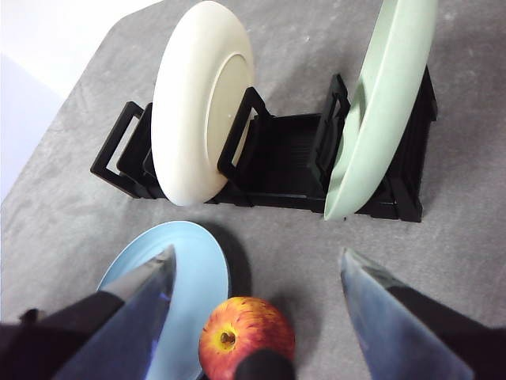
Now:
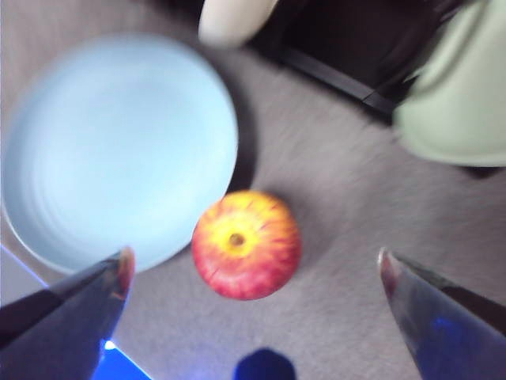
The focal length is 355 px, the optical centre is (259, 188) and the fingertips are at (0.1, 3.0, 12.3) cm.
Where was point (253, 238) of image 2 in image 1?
[234, 331]
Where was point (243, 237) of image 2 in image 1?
[228, 333]
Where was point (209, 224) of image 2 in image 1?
[206, 333]
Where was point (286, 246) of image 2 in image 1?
[259, 329]
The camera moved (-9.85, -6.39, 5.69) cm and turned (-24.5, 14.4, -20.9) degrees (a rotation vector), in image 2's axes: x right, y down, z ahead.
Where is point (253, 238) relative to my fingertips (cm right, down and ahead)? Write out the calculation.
Match in image 1: (234, 331)
Lens distortion: small
With the camera's turn undone = (234, 331) rotated by (24.5, -14.4, 20.9) degrees = (123, 144)
Disparity in x = 123 - 253 = -130 px
Pixels from centre = 123 - 259 = -136 px
Depth = (focal length * move right - pixels from centre * move ahead) / disparity = (355 * (-9.85) - (-136) * 5.69) / (-130) = (-3496.75 - (-773.84)) / (-130) = -2722.91 / (-130) = 20.9 cm
Right of the camera = (x - centre x) * depth / focal length = (253 - 259) * 20.9 / 355 = -0.4 cm
Down from the camera = (y - centre y) * depth / focal length = (238 - 188) * 20.9 / 355 = 2.9 cm
Offset = (right, down, depth) - fingertips = (-0.4, 2.9, 20.9) - (0.1, 3.0, 12.3) = (-0.5, -0.1, 8.6) cm
Between the fingers? no
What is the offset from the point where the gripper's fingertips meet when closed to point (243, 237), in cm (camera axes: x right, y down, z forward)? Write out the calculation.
Match in image 1: (228, 333)
Lens distortion: small
With the camera's turn undone = (228, 333) rotated by (24.5, -14.4, 20.9) degrees = (117, 144)
Disparity in x = 117 - 243 = -126 px
Pixels from centre = 117 - 259 = -142 px
Depth = (focal length * move right - pixels from centre * move ahead) / disparity = (355 * (-9.85) - (-142) * 5.69) / (-126) = (-3496.75 - (-807.98)) / (-126) = -2688.77 / (-126) = 21.3 cm
Right of the camera = (x - centre x) * depth / focal length = (243 - 259) * 21.3 / 355 = -1.0 cm
Down from the camera = (y - centre y) * depth / focal length = (237 - 188) * 21.3 / 355 = 2.9 cm
Offset = (right, down, depth) - fingertips = (-1.0, 2.9, 21.3) - (0.1, 3.0, 12.3) = (-1.1, -0.1, 9.0) cm
Between the fingers? no
